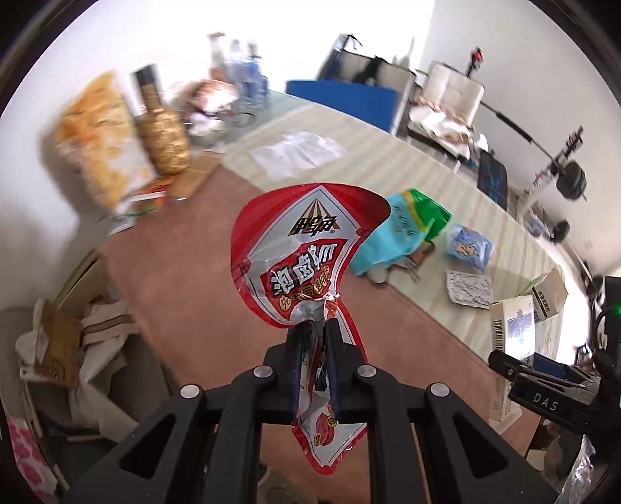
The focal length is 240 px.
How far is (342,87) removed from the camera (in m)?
0.787

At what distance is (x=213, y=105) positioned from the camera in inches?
19.66

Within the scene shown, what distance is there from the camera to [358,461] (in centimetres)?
23.7

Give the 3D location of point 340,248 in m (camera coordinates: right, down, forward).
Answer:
(0.014, -0.007, 0.121)

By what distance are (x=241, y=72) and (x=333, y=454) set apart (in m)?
0.845

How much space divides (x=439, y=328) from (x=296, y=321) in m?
0.314

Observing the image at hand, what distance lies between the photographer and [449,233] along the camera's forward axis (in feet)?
1.392

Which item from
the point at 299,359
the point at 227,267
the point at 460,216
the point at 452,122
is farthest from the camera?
the point at 452,122

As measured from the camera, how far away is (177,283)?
345 mm

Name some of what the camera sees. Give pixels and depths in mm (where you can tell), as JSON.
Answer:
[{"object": "gold bottle", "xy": [163, 131], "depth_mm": 359}, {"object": "round table", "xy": [216, 271], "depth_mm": 359}, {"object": "yellow snack bag", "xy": [96, 135]}]

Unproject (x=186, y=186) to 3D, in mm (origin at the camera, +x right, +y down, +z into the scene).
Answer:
(-268, -160, 435)

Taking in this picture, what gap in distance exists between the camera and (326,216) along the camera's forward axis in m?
0.116

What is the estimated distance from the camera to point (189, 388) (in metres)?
0.062

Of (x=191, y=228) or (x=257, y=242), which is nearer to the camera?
(x=257, y=242)

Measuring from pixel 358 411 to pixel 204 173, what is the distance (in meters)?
0.520

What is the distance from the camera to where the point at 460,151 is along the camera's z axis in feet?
3.694

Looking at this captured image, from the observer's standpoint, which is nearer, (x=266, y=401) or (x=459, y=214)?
(x=266, y=401)

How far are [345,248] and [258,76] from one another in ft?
2.331
